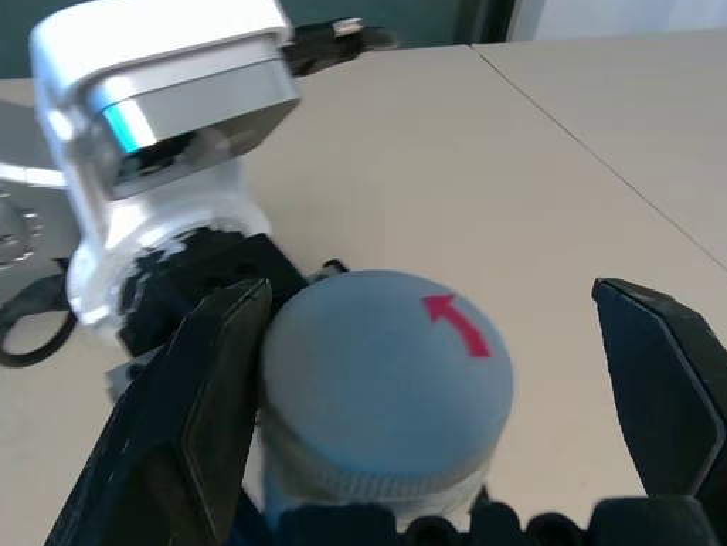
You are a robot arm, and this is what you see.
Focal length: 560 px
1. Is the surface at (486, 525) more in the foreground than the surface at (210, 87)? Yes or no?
Yes.
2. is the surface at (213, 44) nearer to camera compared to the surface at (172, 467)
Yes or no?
No.
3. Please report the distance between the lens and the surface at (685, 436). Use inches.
Looks like 3.2 in.
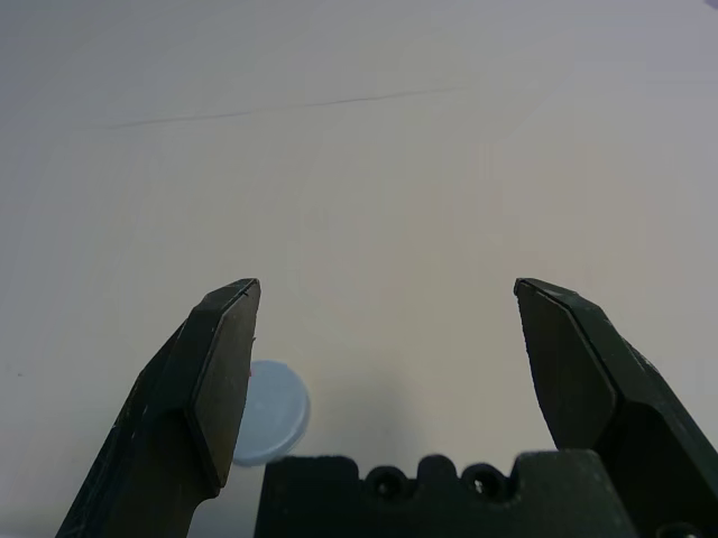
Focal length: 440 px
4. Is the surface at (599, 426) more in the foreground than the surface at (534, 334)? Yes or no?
Yes.
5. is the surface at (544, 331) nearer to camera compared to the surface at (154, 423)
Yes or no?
No.
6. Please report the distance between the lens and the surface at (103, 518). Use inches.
Looks like 2.5 in.
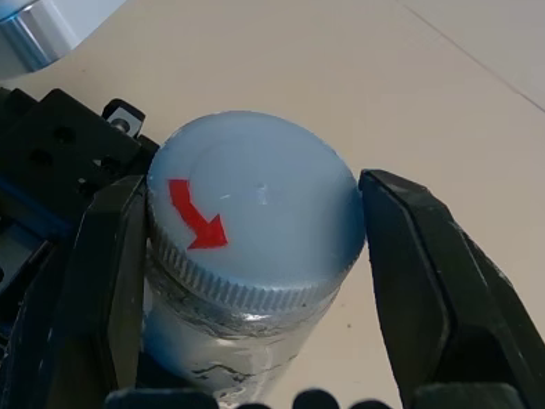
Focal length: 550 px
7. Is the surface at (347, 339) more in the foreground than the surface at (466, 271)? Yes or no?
No.
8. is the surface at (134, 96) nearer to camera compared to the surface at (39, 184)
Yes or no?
No.
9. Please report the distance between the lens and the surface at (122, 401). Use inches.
Looks like 2.5 in.
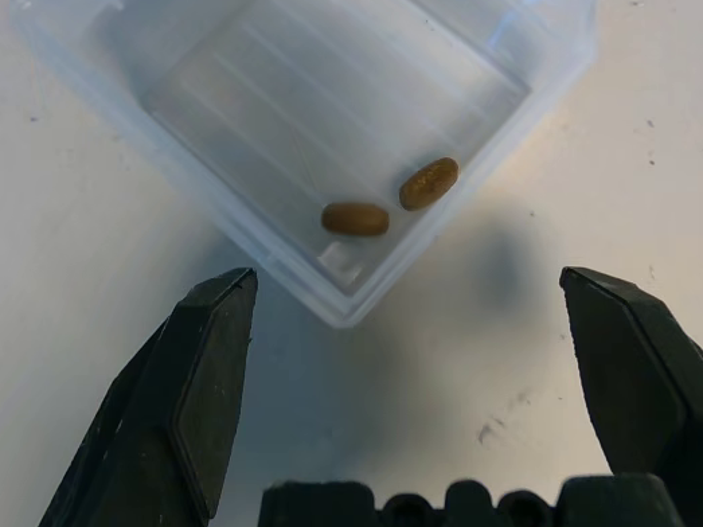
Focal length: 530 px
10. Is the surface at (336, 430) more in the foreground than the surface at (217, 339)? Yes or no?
No.
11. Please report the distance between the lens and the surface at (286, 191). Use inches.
Looks like 6.5 in.
